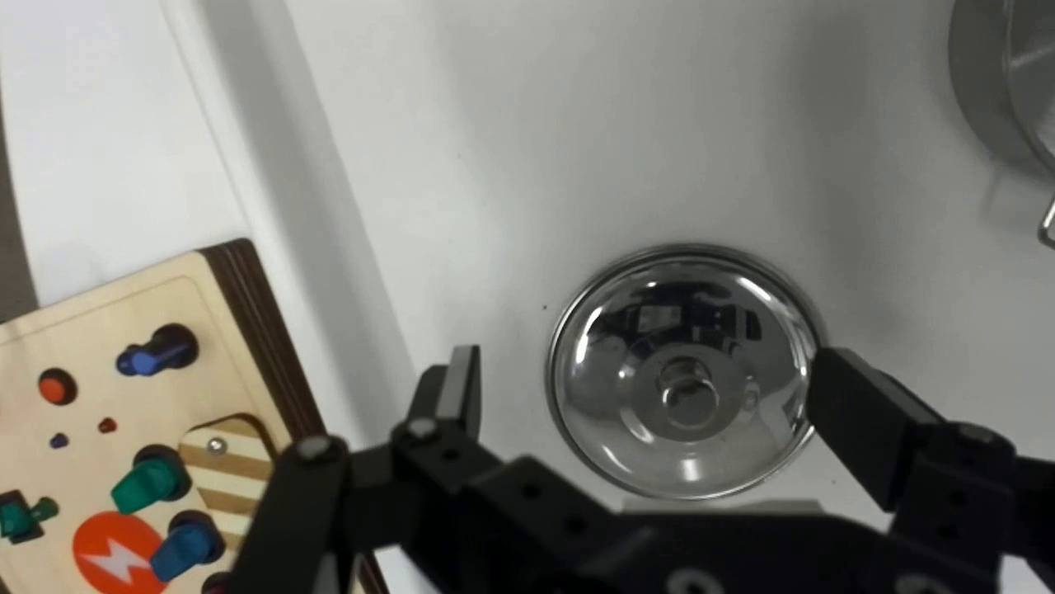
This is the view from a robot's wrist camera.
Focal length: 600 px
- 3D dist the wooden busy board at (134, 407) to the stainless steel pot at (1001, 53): 300 mm.
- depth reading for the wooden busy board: 221 mm.
